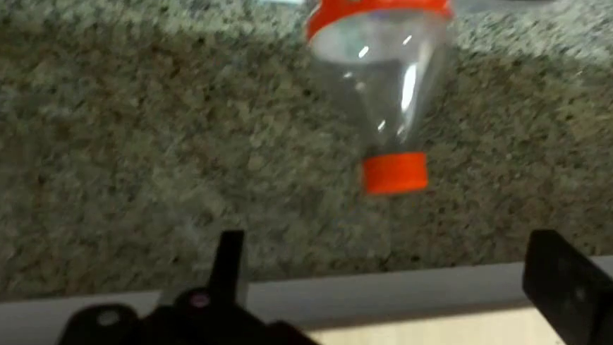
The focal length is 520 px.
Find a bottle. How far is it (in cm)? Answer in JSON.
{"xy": [384, 49], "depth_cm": 23.0}
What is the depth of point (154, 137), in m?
0.52
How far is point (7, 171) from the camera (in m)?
0.47
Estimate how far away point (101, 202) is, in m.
0.50
